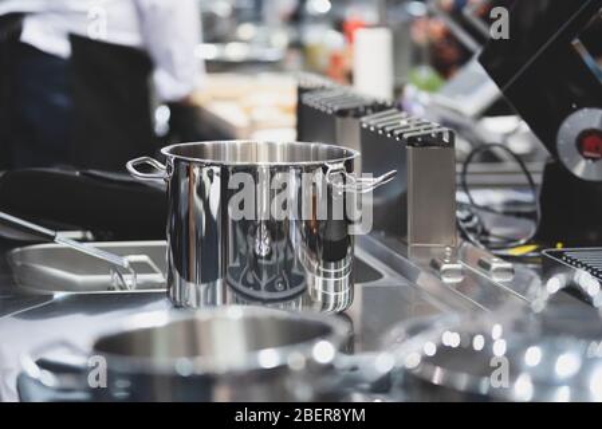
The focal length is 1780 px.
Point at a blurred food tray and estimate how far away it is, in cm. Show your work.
Location: (83, 267)
Edges: (12, 270), (165, 266)
Size in pixels = √((165 − 12)² + (270 − 266)²) = 153 px
Real size ≈ 23.3 cm
Distance = focal length × real size / size in pixels = 1780 × 23.3 / 153 = 271.1 cm
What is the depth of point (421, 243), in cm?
266.4
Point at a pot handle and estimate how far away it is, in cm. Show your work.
Location: (357, 181)
Edges: (326, 180), (394, 177)
Size in pixels = √((394 − 326)² + (180 − 177)²) = 68 px
Real size ≈ 8.6 cm
Distance = focal length × real size / size in pixels = 1780 × 8.6 / 68 = 225.1 cm
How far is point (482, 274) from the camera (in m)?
2.543
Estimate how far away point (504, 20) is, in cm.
276.8
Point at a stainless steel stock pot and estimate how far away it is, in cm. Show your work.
Location: (259, 219)
Edges: (168, 219), (355, 221)
Size in pixels = √((355 − 168)² + (221 − 219)²) = 187 px
Real size ≈ 23.3 cm
Distance = focal length × real size / size in pixels = 1780 × 23.3 / 187 = 221.8 cm
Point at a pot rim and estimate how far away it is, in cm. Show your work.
Location: (209, 362)
Edges: (91, 351), (343, 335)
Size in pixels = √((343 − 91)² + (351 − 335)²) = 253 px
Real size ≈ 26.4 cm
Distance = focal length × real size / size in pixels = 1780 × 26.4 / 253 = 185.7 cm
